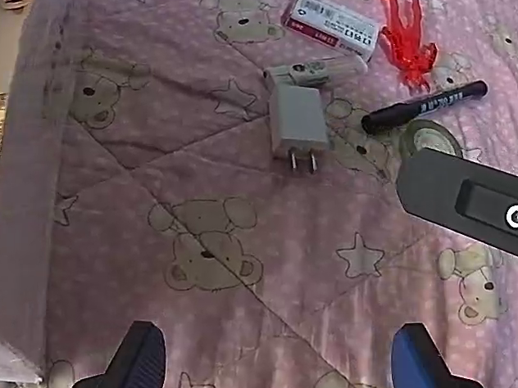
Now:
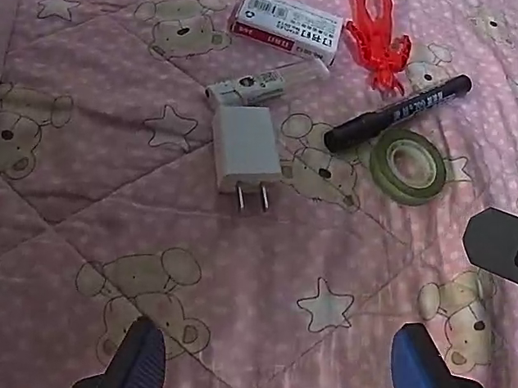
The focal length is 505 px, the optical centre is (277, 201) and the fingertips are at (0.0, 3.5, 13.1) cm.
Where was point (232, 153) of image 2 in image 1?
[287, 123]
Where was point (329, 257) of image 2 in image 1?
[365, 217]
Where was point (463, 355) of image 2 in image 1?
[475, 309]
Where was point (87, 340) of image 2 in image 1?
[156, 267]
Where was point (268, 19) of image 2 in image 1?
[317, 18]
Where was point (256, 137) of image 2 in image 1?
[307, 112]
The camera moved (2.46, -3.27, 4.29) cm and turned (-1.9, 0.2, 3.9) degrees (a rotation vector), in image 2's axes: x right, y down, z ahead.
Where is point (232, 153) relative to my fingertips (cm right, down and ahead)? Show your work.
Same point in image 1: (287, 123)
Lens distortion: small
Corrected for the turn = (287, 123) rotated by (1.9, -0.2, -3.9) degrees = (279, 105)
Shift in y = 105 - 153 = -48 px
Pixels from centre = 105 - 201 = -96 px
Depth = (focal length × move down - pixels from centre × move ahead) / shift = (505 × (-3.27) - (-96) × 4.29) / (-48) = (-1651.35 - (-411.84)) / (-48) = -1239.51 / (-48) = 25.8 cm
Right of the camera = (x - centre x) × depth / focal length = (232 - 277) × 25.8 / 505 = -2.3 cm
Down from the camera = (y - centre y) × depth / focal length = (153 - 201) × 25.8 / 505 = -2.5 cm
From the fingertips = (right, down, depth) - fingertips = (-2.3, -2.5, 25.8) - (0.0, 3.5, 13.1) = (-2.3, -6.0, 12.7) cm
Between the fingers? no
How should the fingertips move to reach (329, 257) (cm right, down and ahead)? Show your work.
Same point in image 1: (365, 217)
Lens distortion: small
Corrected for the turn = (365, 217) rotated by (1.9, -0.2, -3.9) degrees = (363, 194)
Shift in y = 194 - 257 = -63 px
Pixels from centre = 194 - 201 = -7 px
Depth = (focal length × move down - pixels from centre × move ahead) / shift = (505 × (-3.27) - (-7) × 4.29) / (-63) = (-1651.35 - (-30.03)) / (-63) = -1621.32 / (-63) = 25.7 cm
Right of the camera = (x - centre x) × depth / focal length = (329 - 277) × 25.7 / 505 = 2.6 cm
Down from the camera = (y - centre y) × depth / focal length = (257 - 201) × 25.7 / 505 = 2.8 cm
From the fingertips = (right, down, depth) - fingertips = (2.6, 2.8, 25.7) - (0.0, 3.5, 13.1) = (2.6, -0.7, 12.6) cm
Between the fingers? no
